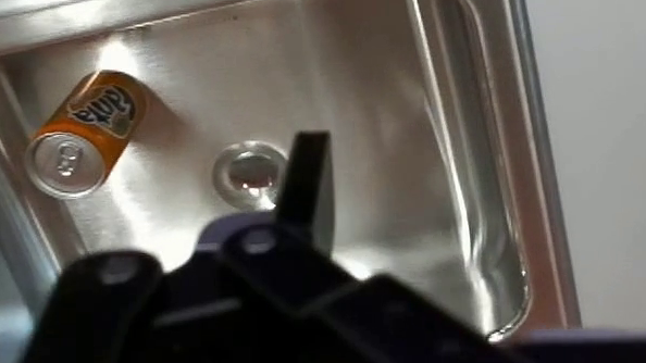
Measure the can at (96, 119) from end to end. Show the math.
True size ≈ 10.9 cm
Edge pixels: (44, 190), (130, 76)
Size in the image = √((130 - 44)² + (190 - 76)²) = 143 px
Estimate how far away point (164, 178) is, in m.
0.678
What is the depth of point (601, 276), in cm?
57.9
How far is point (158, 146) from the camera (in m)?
0.666
